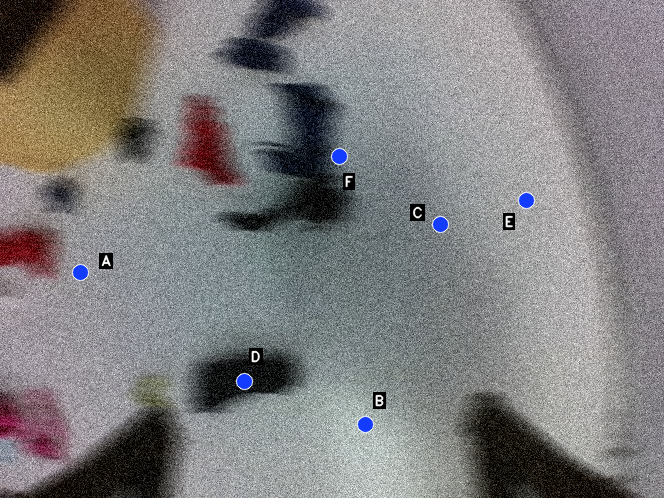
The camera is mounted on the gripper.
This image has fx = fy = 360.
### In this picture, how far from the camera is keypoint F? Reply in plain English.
Keypoint F is at a depth of 265 millimetres.

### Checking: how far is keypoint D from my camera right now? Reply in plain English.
The camera is separated from keypoint D by 236 millimetres.

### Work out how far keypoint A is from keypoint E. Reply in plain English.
From keypoint A to keypoint E it is 397 millimetres.

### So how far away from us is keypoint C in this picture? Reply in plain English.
Looking through the camera, keypoint C is about 245 millimetres away.

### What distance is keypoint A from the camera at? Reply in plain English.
Measured from the camera, keypoint A is 292 millimetres away.

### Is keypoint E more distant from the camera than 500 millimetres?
No

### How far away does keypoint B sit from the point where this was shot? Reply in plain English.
The camera is separated from keypoint B by 231 millimetres.

